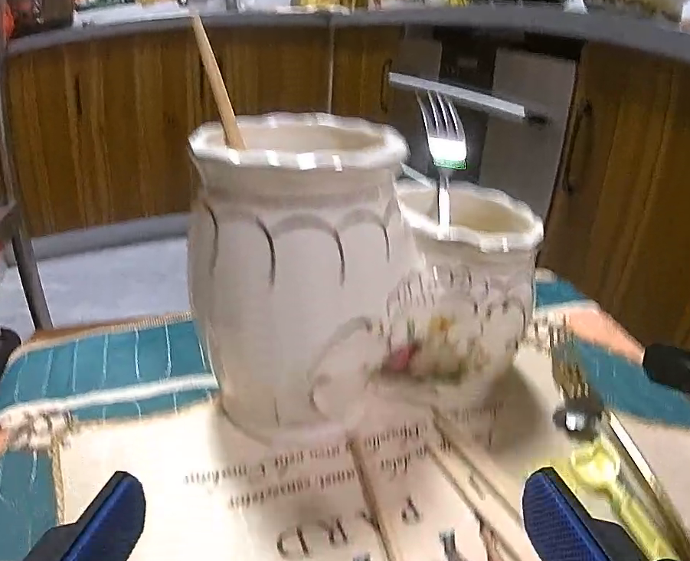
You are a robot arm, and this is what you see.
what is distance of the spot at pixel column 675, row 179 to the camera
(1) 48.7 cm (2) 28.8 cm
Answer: (1)
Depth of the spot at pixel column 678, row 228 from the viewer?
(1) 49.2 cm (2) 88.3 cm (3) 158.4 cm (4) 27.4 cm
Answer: (1)
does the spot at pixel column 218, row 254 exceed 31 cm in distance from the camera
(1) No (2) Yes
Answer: (1)
